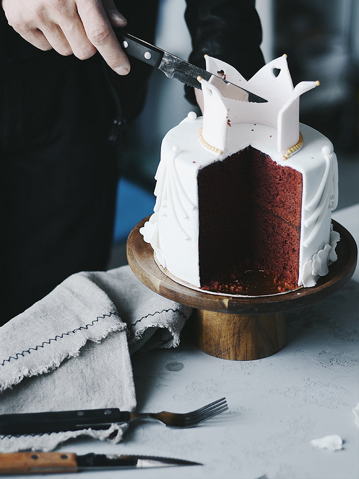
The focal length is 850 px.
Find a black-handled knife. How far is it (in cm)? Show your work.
Position in the image: (182, 69)
Edge pixels: (122, 41), (265, 102)
Apparent span = sqrt((265 - 122)^2 + (102 - 41)^2) = 155 px
Physical span ≈ 14.2 cm
Depth = focal length * physical span / apparent span = 850 * 14.2 / 155 = 77.9 cm
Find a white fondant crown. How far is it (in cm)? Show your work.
Position in the image: (253, 111)
Edge pixels: (204, 104), (318, 84)
Apparent span = sqrt((318 - 204)^2 + (104 - 84)^2) = 116 px
Physical span ≈ 10.5 cm
Depth = focal length * physical span / apparent span = 850 * 10.5 / 116 = 76.9 cm
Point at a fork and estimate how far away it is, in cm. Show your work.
Position in the image: (185, 416)
Edge pixels: (129, 419), (227, 408)
Apparent span = sqrt((227 - 129)^2 + (419 - 408)^2) = 99 px
Physical span ≈ 8.2 cm
Depth = focal length * physical span / apparent span = 850 * 8.2 / 99 = 70.4 cm
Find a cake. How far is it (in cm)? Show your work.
Position in the image: (245, 189)
Edge pixels: (236, 293), (264, 65)
Apparent span = sqrt((264 - 236)^2 + (293 - 65)^2) = 230 px
Physical span ≈ 20.9 cm
Depth = focal length * physical span / apparent span = 850 * 20.9 / 230 = 77.2 cm
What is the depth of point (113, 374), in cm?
74.5
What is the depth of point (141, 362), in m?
0.784
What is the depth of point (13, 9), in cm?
82.4
